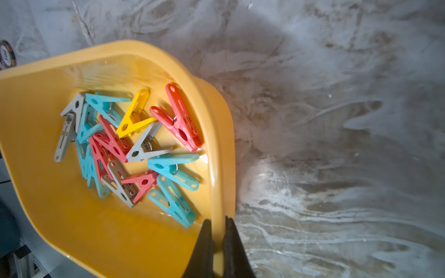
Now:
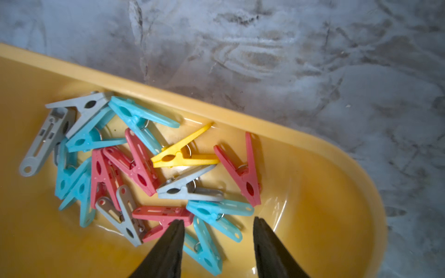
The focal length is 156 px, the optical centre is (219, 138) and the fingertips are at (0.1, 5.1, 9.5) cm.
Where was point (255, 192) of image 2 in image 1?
[187, 136]
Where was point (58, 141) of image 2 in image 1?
[74, 137]
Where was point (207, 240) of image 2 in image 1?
[174, 195]
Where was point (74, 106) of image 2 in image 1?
[71, 109]
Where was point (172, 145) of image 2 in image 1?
[124, 116]
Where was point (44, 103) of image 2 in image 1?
[59, 114]
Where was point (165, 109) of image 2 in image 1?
[120, 92]
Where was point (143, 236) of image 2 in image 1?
[133, 198]
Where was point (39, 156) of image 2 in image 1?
[62, 147]
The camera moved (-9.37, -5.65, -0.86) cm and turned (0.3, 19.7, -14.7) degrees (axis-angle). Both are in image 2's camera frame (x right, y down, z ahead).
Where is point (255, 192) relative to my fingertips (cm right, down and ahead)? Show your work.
Same point in image 1: (187, 136)
Lens distortion: small
With the camera's turn undone = (187, 136) rotated by (-0.3, -19.7, 14.7) degrees = (127, 120)
Shift in x = 127 - 255 = -128 px
Pixels from centre = 127 - 219 = -92 px
Depth = (focal length · move right - pixels from centre · move ahead) / shift = (156 · (-9.37) - (-92) · (-0.86)) / (-128) = (-1461.72 - 79.12) / (-128) = -1540.84 / (-128) = 12.0 cm
Right of the camera ≈ 2.8 cm
Down from the camera ≈ 3.9 cm
Offset = (right, down, depth) - fingertips = (2.8, 3.9, 12.0) - (0.1, 5.1, 9.5) = (2.7, -1.2, 2.5) cm
Between the fingers? no
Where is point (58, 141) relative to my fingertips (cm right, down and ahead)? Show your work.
Same point in image 1: (74, 137)
Lens distortion: small
With the camera's turn undone = (74, 137) rotated by (-0.3, -19.7, 14.7) degrees = (-71, 70)
Shift in x = -71 - 58 = -129 px
Pixels from centre = -71 - 219 = -290 px
Depth = (focal length · move right - pixels from centre · move ahead) / shift = (156 · (-9.37) - (-290) · (-0.86)) / (-129) = (-1461.72 - 249.4) / (-129) = -1711.12 / (-129) = 13.3 cm
Right of the camera = (x - centre x) · depth / focal length = (58 - 219) · 13.3 / 156 = -13.7 cm
Down from the camera = (y - centre y) · depth / focal length = (141 - 138) · 13.3 / 156 = 0.3 cm
Offset = (right, down, depth) - fingertips = (-13.7, 0.3, 13.3) - (0.1, 5.1, 9.5) = (-13.8, -4.8, 3.8) cm
Between the fingers? no
